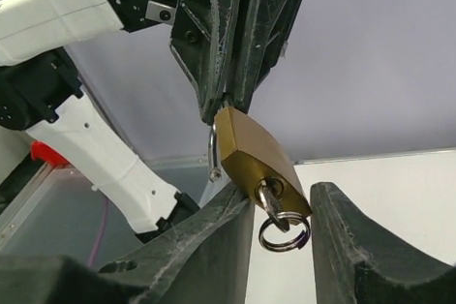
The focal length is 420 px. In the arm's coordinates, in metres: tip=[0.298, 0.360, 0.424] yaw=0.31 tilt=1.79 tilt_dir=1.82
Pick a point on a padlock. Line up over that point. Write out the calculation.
Padlock: at (256, 162)
Where the gripper would land: (281, 186)
Error right in the picture ~ -0.001 m
Error up in the picture ~ -0.011 m, ignoring height (the point only appears above the landing spot because of the viewpoint)
Picture right, in the arm's axes = (cos(yaw), sin(yaw)) = (cos(0.31), sin(0.31)) = (0.952, 0.305)
Picture up, in the arm's axes = (-sin(yaw), cos(yaw)) = (-0.305, 0.952)
Move = error right * picture right + error up * picture up = -0.001 * (0.952, 0.305) + (-0.011) * (-0.305, 0.952) = (0.002, -0.011) m
New position = tip + move = (0.298, 0.360) + (0.002, -0.011) = (0.300, 0.349) m
Distance to move = sqrt(0.002**2 + (-0.011)**2) = 0.011 m
Lined up already (within 0.02 m)? 0.011 < 0.02, so yes
